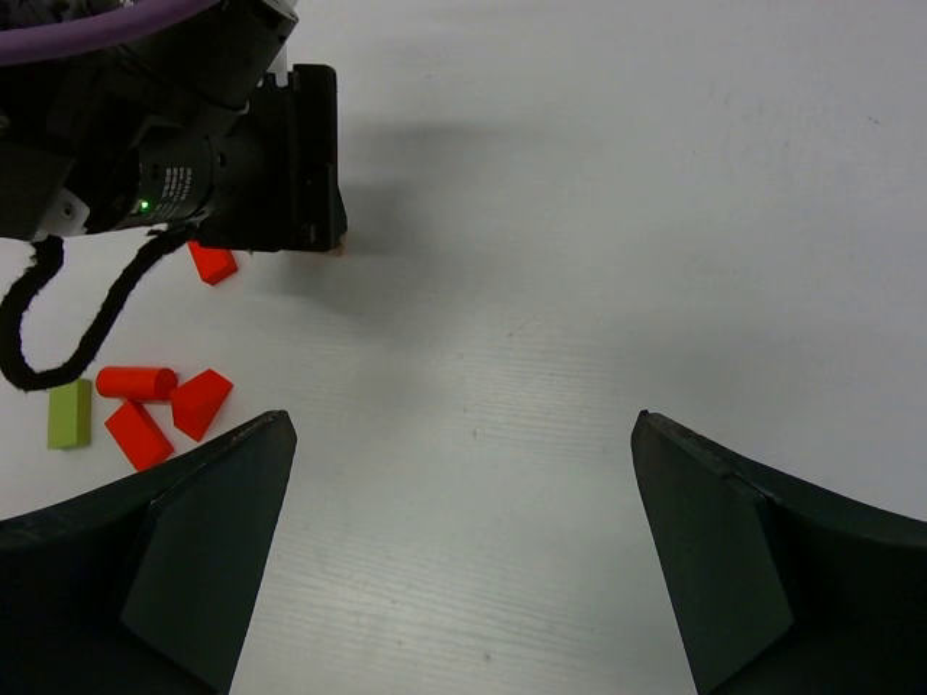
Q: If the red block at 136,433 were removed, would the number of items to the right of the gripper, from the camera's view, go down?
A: No.
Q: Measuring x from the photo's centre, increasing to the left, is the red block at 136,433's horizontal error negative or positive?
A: Positive.
